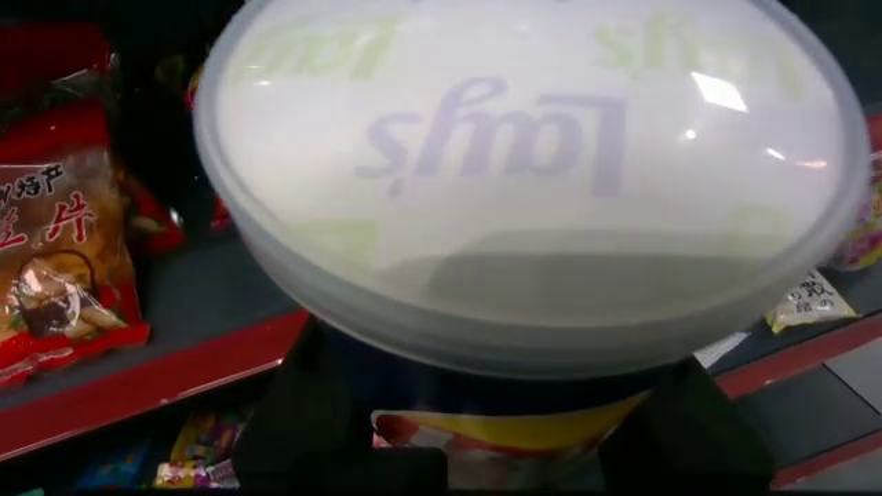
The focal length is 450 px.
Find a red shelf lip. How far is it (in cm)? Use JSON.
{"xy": [245, 352], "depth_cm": 36.7}
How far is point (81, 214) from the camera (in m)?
0.408
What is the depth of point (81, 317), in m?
0.377
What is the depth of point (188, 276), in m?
0.445
